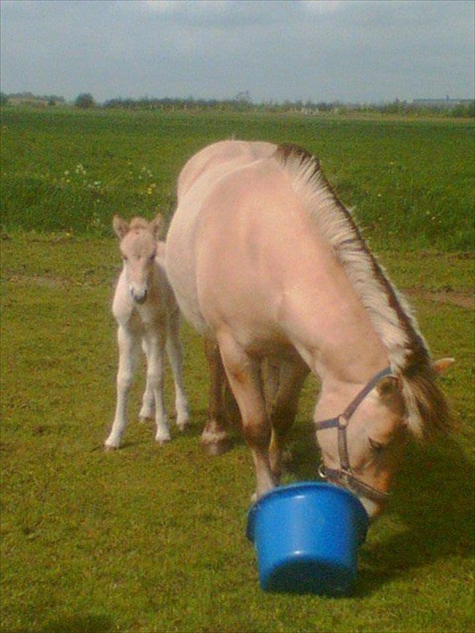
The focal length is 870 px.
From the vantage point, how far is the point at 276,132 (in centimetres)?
3422

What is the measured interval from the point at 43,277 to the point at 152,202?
5.05 meters

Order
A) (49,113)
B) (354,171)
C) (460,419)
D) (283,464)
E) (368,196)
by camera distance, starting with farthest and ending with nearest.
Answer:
(49,113)
(354,171)
(368,196)
(460,419)
(283,464)

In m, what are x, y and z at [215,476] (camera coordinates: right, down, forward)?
(-0.14, 1.02, 5.59)

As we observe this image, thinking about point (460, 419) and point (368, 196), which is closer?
point (460, 419)

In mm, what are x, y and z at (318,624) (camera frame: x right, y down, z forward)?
(363, 1379, 3904)

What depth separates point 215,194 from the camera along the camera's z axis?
5160 millimetres

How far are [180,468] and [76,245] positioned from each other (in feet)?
28.7

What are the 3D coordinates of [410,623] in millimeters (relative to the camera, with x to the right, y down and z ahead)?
(782, 1385, 3938)

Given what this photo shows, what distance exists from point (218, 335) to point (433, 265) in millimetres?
8584

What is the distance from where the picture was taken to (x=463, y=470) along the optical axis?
5.68m

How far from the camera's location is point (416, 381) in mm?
3619

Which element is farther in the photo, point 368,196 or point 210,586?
point 368,196

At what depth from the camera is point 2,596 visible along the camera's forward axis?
13.6ft

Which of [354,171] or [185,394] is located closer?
[185,394]

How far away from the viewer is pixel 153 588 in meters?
4.23

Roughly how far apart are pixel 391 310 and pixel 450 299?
24.3ft

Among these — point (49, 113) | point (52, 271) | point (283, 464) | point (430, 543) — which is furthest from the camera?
point (49, 113)

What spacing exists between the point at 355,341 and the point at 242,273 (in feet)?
2.90

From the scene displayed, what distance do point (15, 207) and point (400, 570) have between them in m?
12.7

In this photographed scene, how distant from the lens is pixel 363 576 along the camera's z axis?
431 centimetres

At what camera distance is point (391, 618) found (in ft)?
13.0

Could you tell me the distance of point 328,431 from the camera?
3.82 metres
